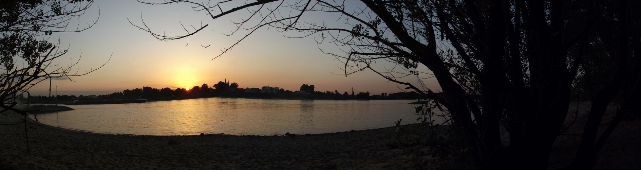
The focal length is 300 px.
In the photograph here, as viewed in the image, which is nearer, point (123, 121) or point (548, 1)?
point (548, 1)

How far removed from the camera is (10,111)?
98.3ft

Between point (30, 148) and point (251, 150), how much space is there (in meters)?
6.03

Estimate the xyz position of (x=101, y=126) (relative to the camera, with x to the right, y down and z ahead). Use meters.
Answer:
(-16.05, 3.08, 22.28)

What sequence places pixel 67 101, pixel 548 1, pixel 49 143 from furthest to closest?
pixel 67 101
pixel 49 143
pixel 548 1

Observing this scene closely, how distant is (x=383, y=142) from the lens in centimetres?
1053

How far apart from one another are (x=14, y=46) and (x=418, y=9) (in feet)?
23.5

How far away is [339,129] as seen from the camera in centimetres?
2031

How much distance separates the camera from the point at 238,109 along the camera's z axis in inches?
1813

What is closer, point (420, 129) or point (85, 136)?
point (420, 129)

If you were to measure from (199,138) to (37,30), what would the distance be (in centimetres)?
792

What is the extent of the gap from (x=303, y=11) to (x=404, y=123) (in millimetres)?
20767

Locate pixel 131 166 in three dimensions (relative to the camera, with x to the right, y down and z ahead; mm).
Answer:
(-4637, 1986, 7441)

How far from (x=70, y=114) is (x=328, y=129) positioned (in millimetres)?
35407

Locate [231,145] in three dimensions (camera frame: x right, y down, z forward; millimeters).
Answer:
(-3200, 2172, 10875)

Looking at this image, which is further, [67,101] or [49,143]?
[67,101]

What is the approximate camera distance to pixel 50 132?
1414 centimetres

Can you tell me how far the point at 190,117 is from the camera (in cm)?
3266

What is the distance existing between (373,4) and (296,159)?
5912mm

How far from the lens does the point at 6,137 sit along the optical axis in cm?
997

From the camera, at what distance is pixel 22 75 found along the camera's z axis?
11.9ft

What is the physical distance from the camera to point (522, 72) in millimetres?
3701

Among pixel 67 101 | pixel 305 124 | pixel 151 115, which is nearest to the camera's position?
pixel 305 124
